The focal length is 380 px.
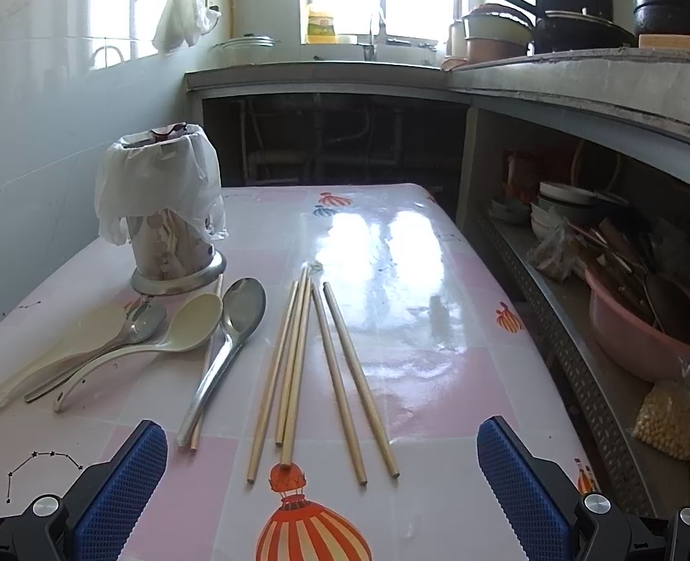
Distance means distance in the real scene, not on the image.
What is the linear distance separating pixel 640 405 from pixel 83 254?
828mm

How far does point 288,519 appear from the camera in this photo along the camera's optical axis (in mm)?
179

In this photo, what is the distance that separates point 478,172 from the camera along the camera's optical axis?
108.5 centimetres

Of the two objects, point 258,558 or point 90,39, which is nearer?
point 258,558

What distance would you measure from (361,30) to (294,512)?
201.3 centimetres

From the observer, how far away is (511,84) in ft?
1.941

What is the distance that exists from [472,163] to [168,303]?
98.5 centimetres

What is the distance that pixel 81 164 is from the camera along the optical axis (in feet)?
2.435

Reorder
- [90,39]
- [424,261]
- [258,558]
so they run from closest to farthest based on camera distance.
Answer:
[258,558], [424,261], [90,39]

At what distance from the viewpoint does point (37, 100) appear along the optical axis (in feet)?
1.784

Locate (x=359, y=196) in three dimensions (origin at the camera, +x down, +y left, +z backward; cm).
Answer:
(-15.9, -2.9, -71.4)

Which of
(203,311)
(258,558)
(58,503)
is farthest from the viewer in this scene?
(203,311)

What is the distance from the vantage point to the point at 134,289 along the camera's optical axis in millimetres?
398

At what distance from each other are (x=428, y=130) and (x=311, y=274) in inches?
52.02

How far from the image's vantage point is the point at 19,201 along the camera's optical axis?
55.3 cm

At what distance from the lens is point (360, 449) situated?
0.738ft

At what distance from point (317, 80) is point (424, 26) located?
2.923ft

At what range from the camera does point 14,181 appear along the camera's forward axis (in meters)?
0.528

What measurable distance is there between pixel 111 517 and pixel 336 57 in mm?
1916

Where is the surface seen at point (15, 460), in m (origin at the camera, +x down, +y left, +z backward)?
(0.125, 0.241, -0.178)

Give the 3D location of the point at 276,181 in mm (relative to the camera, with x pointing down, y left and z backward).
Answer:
(-502, 338, -1864)

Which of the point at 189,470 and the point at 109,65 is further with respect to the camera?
the point at 109,65
